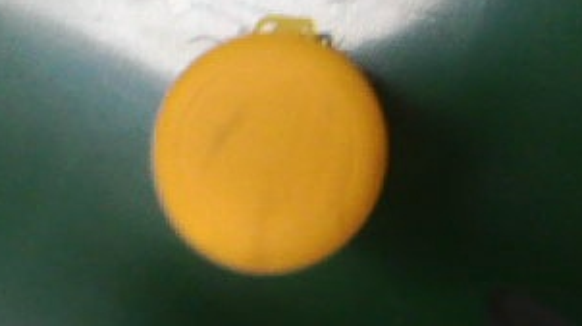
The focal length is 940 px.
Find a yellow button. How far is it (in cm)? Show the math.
Pixel: (268, 143)
Endpoints: (184, 238), (355, 66)
Apparent size = √((355 − 184)² + (238 − 66)²) = 243 px
Physical size ≈ 3.7 cm
Depth = focal length × physical size ÷ apparent size = 940 × 3.7 ÷ 243 = 14.3 cm
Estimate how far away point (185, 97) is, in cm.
14.5
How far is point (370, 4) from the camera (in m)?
0.210
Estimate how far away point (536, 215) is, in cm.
20.3
